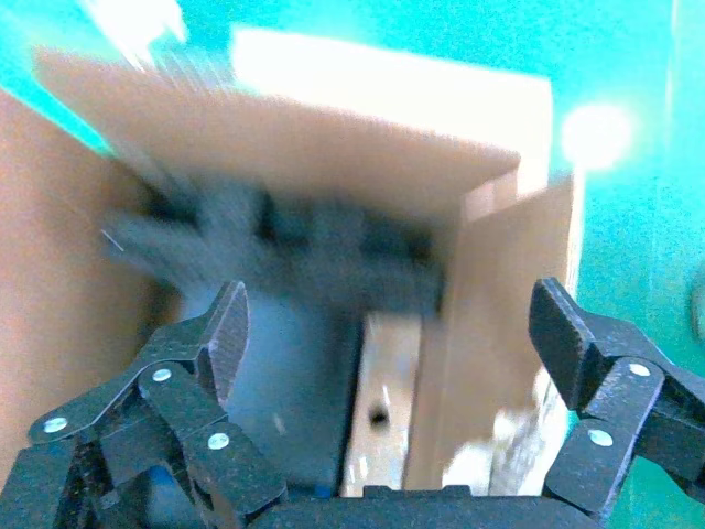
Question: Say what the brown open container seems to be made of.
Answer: It seems to be made of cardboard.

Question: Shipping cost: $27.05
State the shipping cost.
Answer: $27.05

Question: With the surface at 243,234 as zero, what's the depth of the surface at 579,158? In cm, please. Tell me briefly.
Answer: Close to 8.5 centimeters.

Question: Is the surface at 47,24 nearer the camera than the surface at 82,219, or is it the reverse? Tell me briefly.
Answer: The surface at 82,219 is closer to the camera.

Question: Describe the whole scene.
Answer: A black gripper is held over an open cardboard box on a bright teal surface. Inside the box are dark, blurry items and a tan piece with a dark round spot. The image is motion-blurred, with bright glare near the top.

Question: Camera distance of the surface at 294,385? In cm, please. Tell me briefly.
Answer: I'd say 39.4 centimeters.

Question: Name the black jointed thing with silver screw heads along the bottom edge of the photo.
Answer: A gripper

